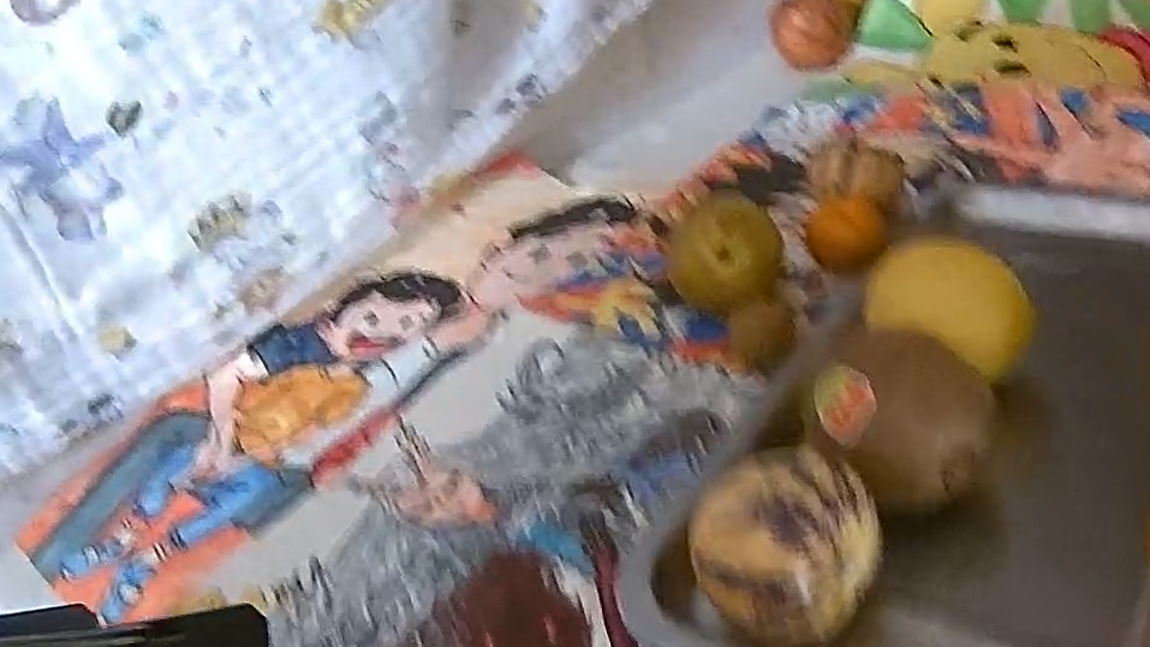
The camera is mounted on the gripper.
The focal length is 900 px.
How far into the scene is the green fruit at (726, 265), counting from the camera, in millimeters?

357 mm.

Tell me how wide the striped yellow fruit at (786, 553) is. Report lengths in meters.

0.053 m.

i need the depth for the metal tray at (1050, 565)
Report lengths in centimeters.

24.1 cm.

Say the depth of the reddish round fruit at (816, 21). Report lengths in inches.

23.6 in.

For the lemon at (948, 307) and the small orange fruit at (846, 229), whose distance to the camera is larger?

The small orange fruit.

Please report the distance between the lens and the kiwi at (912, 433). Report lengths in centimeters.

25.1 cm.

